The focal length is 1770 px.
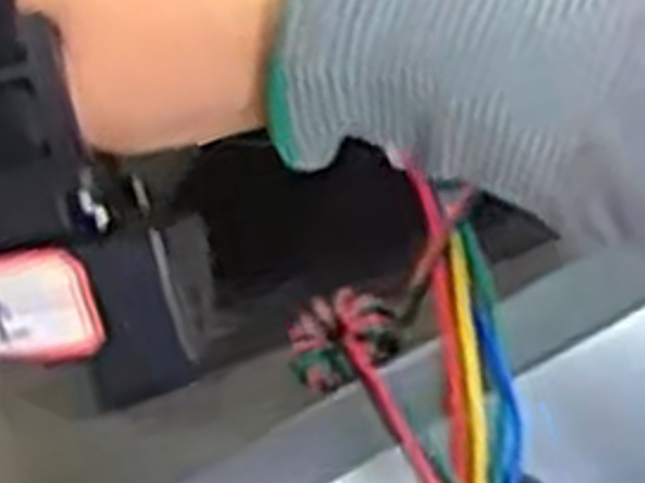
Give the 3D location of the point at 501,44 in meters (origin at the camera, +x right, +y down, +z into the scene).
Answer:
(0.030, -0.034, 0.306)

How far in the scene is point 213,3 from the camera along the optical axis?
0.33m

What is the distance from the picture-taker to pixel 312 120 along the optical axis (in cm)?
32.9

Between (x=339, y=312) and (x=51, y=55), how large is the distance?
157 millimetres

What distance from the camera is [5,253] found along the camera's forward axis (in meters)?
0.36

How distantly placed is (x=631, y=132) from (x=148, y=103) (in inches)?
3.70

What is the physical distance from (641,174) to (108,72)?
3.97 inches

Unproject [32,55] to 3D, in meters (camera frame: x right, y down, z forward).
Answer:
(-0.054, -0.034, 0.324)

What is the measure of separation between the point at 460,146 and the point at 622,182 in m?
0.03

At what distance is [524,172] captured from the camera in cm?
31.1

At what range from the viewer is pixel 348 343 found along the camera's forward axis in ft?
1.50

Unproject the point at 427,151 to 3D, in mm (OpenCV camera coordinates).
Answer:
(19, -16, 319)

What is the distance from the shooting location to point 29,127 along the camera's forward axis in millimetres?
330

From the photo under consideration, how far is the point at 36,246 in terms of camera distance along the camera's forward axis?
35.7 cm

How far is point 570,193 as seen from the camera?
1.016 feet

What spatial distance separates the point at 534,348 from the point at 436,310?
0.087ft

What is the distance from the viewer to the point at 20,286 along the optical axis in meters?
0.36

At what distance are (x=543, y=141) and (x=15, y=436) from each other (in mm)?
419
